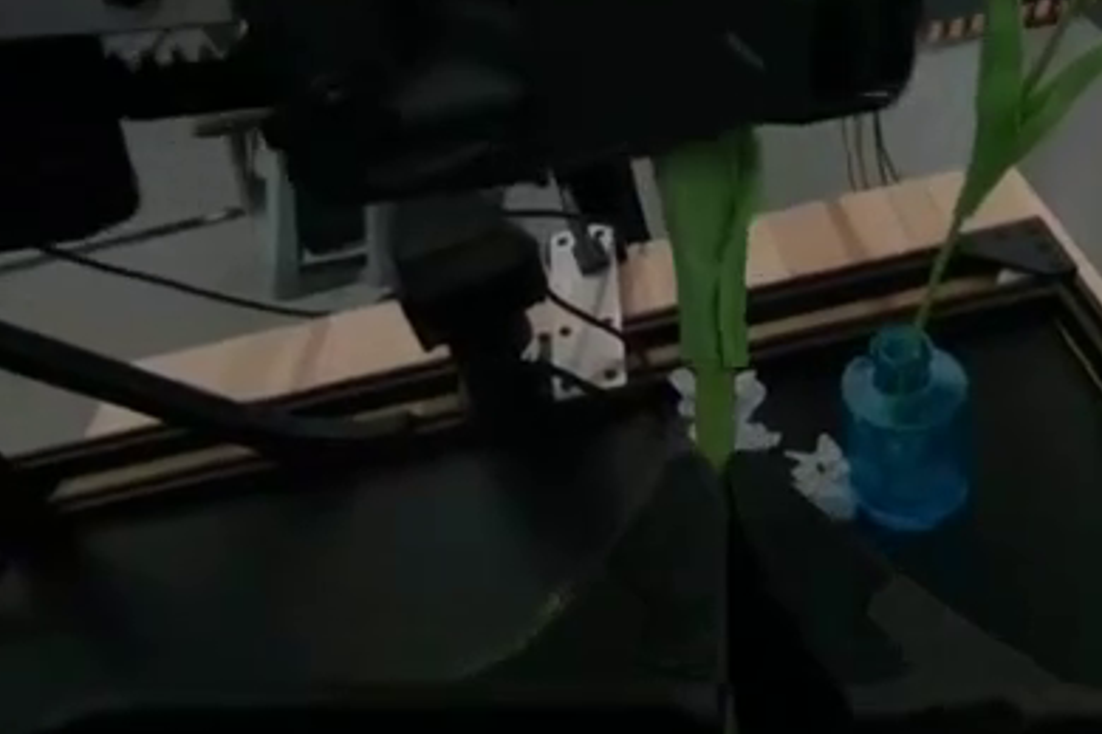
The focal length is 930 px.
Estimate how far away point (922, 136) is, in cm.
234.1
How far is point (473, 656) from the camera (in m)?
0.492
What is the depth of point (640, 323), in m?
0.643
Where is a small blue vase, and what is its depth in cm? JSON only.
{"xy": [905, 436], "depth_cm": 45.2}
